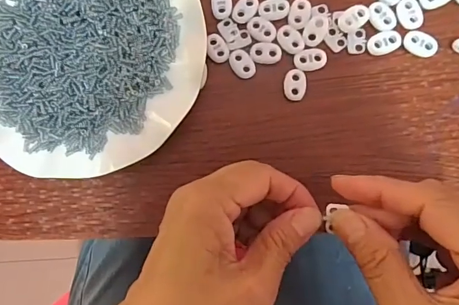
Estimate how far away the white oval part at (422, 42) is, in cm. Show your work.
Endpoints: (403, 44), (438, 44)
Actual span ≈ 2.5 cm
Span in pixels = 438 - 403 = 35 px
Focal length ≈ 410 px
Distance = focal length × actual span / span in pixels = 410 × 2.5 / 35 = 29.3 cm
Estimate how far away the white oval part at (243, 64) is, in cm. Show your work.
Endpoints: (233, 51), (251, 77)
Actual span ≈ 2.4 cm
Span in pixels = √((251 - 233)² + (77 - 51)²) = 32 px
Distance = focal length × actual span / span in pixels = 410 × 2.4 / 32 = 30.8 cm
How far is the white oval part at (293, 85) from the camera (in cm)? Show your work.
Endpoints: (295, 68), (295, 101)
Actual span ≈ 2.4 cm
Span in pixels = 101 - 68 = 33 px
Distance = focal length × actual span / span in pixels = 410 × 2.4 / 33 = 29.8 cm
